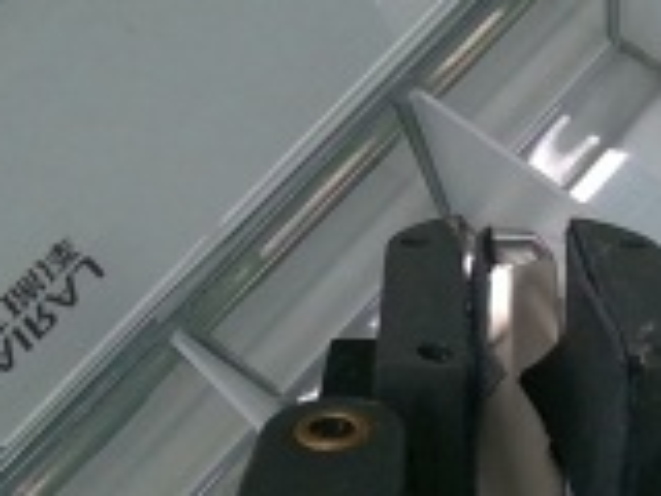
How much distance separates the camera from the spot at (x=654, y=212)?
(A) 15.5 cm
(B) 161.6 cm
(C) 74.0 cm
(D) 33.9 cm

A

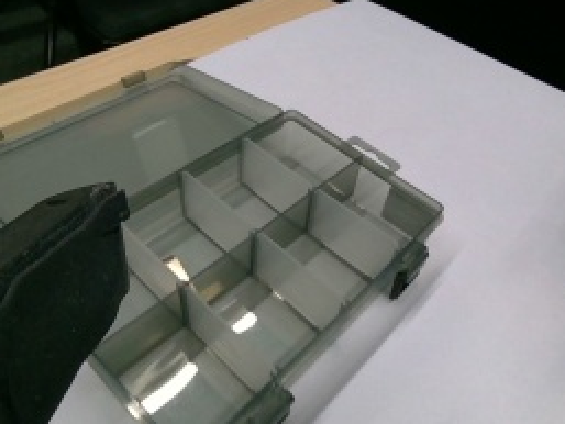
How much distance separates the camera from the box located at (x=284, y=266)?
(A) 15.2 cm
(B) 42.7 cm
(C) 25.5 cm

C

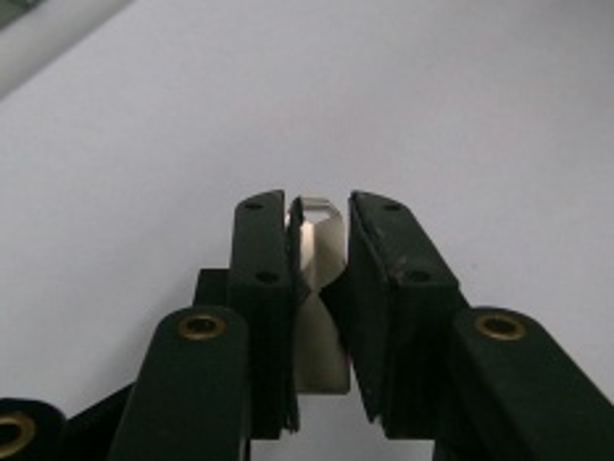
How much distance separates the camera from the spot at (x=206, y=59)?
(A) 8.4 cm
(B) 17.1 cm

B

